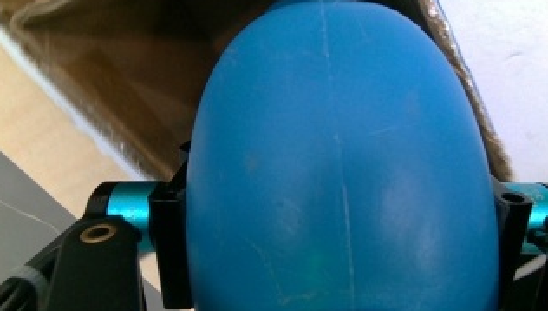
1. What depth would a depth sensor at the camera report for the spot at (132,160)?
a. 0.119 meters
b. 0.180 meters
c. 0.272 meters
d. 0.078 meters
a.
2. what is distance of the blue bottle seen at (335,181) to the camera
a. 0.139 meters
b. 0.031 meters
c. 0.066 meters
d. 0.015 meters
c.
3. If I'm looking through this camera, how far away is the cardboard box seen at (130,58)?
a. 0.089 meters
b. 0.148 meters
b.
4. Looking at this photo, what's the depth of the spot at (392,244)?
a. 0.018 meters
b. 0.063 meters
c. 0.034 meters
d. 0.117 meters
b.
